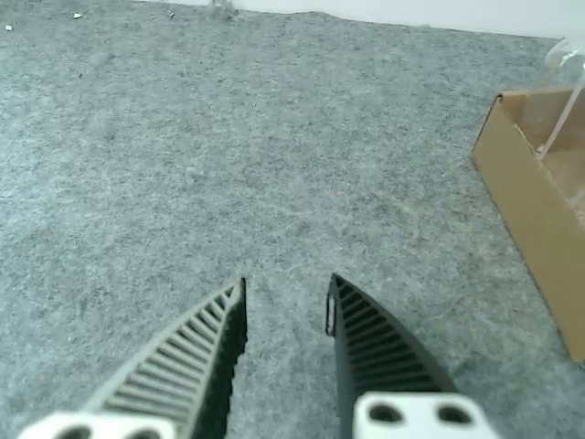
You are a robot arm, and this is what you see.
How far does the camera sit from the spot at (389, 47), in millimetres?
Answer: 378 millimetres
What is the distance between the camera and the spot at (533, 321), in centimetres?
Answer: 21.9 centimetres
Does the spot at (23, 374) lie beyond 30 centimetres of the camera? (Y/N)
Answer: N
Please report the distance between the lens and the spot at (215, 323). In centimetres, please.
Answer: 10.8 centimetres
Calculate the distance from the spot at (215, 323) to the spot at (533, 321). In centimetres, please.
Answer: 18.6 centimetres
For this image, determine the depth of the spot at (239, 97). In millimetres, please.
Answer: 341 millimetres
